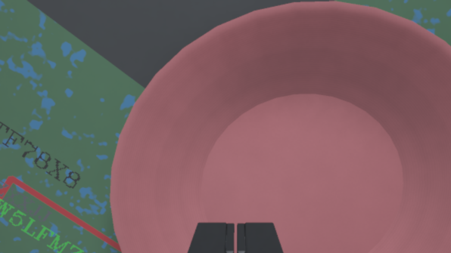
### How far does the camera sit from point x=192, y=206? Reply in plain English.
Maybe 18 cm.

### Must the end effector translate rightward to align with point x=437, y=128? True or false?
true

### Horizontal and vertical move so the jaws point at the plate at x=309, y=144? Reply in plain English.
4 cm to the right and 1 cm up in the gripper's frame.

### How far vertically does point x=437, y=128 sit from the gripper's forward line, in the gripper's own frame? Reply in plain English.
2 cm up.

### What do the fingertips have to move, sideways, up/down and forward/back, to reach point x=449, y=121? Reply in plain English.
Approximately 9 cm to the right, 2 cm up and 5 cm forward.

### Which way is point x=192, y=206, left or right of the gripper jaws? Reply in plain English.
left

